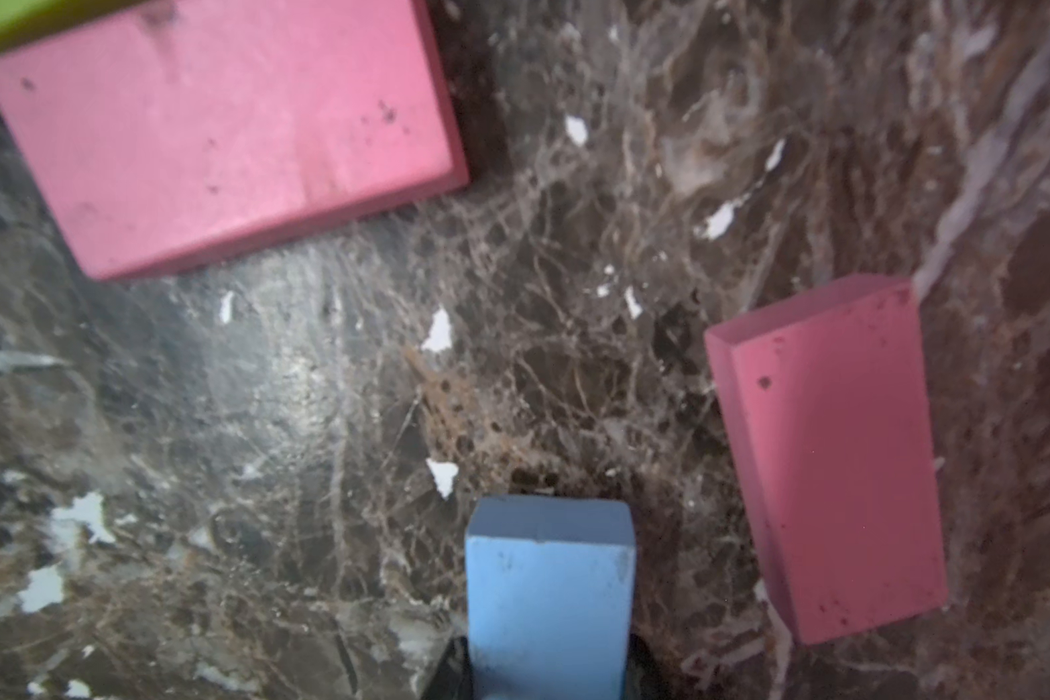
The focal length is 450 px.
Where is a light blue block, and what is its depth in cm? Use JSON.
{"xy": [547, 549], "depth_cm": 7.7}
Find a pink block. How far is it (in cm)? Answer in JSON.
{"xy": [229, 119], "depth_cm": 6.3}
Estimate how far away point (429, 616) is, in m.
0.105
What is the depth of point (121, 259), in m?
0.068
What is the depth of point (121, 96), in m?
0.062
